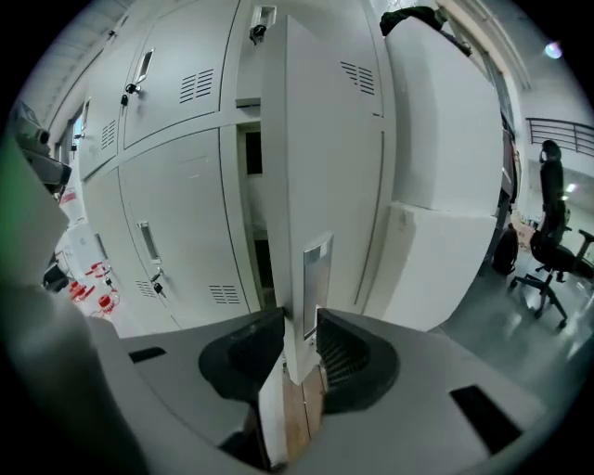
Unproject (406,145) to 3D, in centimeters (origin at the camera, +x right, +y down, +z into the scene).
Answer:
(23.8, -20.7, 23.3)

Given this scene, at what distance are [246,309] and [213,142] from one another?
1.267 ft

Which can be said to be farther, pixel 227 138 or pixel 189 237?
pixel 189 237

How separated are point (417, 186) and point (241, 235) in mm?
394

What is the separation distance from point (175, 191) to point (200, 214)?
7.1 cm

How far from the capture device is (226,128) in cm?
19.2

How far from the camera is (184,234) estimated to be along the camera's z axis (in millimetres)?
254

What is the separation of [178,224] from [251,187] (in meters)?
0.181

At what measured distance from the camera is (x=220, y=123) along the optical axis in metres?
0.186

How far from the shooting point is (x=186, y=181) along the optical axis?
0.708 ft

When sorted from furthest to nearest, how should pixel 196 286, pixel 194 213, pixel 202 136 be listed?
1. pixel 196 286
2. pixel 194 213
3. pixel 202 136

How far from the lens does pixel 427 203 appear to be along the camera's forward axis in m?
0.243

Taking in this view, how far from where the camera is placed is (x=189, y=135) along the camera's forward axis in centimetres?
18.4

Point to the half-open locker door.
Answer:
(320, 158)

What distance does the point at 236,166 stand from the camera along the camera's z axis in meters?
0.221

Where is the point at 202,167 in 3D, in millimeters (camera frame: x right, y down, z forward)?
(-178, -130, 212)

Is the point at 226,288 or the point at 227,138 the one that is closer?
the point at 227,138

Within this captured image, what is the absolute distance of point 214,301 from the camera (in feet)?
1.072
